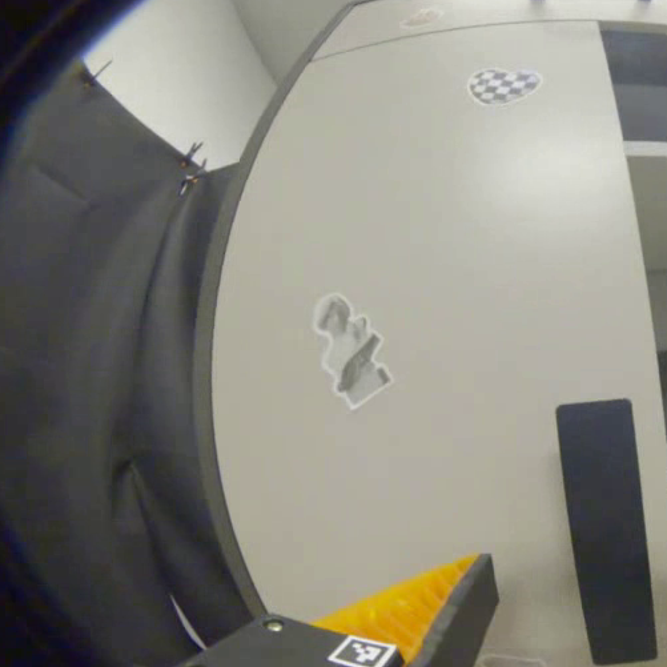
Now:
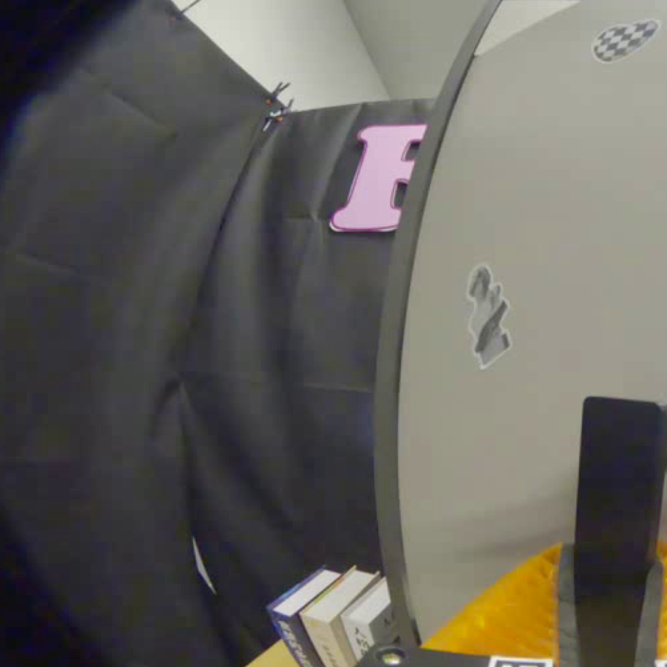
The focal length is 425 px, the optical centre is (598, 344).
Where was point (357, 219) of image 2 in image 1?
hidden
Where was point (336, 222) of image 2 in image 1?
hidden
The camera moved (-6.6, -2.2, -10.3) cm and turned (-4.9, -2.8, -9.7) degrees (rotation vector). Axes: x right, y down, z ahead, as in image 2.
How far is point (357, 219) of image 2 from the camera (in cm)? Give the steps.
In image 1: hidden, so can't triangulate
Depth by eye ≈ 77.0 cm
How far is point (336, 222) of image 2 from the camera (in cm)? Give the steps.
In image 1: hidden, so can't triangulate
Depth by eye ≈ 75.8 cm
